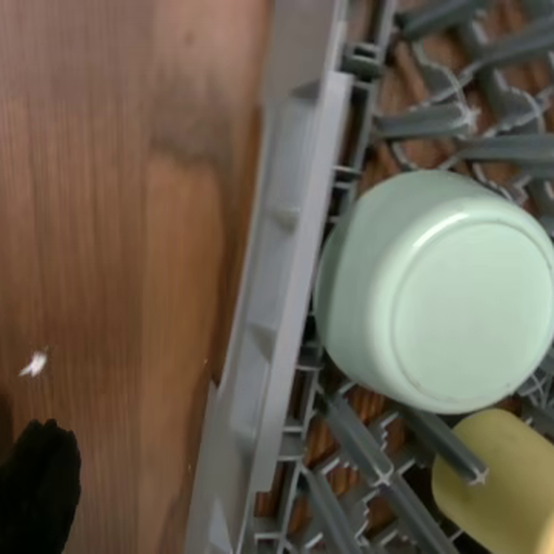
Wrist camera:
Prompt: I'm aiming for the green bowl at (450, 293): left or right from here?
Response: Right

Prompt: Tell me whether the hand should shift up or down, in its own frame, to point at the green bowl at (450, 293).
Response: Down

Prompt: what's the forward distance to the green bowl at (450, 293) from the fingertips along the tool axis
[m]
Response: About 0.111 m

